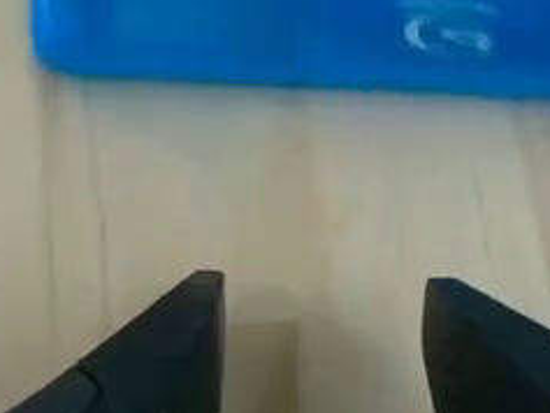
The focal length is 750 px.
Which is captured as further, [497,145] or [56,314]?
[497,145]

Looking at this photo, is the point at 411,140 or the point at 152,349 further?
the point at 411,140

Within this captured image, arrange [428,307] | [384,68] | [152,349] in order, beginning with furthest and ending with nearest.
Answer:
[384,68], [428,307], [152,349]

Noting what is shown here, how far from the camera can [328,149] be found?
0.129 metres

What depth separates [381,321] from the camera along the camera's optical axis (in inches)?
4.94

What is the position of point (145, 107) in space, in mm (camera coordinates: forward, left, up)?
(120, 21, 16)

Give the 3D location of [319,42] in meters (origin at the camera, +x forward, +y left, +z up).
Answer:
(0.129, -0.008, 0.028)

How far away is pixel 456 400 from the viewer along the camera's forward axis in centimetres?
9.4

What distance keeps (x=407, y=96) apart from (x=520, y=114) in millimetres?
25

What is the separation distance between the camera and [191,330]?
0.085m

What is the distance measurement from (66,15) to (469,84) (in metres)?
0.073

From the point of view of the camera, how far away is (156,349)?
0.079m

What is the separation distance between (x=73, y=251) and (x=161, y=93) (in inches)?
1.15

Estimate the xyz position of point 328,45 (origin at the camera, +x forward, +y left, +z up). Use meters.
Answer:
(0.130, -0.009, 0.028)

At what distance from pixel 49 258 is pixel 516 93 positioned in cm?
9.1

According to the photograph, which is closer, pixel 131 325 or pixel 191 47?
pixel 131 325

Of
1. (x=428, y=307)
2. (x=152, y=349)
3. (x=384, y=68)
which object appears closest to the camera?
(x=152, y=349)

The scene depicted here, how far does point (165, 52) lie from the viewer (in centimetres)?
11.9

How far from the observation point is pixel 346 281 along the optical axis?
125 millimetres

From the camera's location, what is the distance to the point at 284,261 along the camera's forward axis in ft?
0.400

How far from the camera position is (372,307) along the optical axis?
0.412 ft
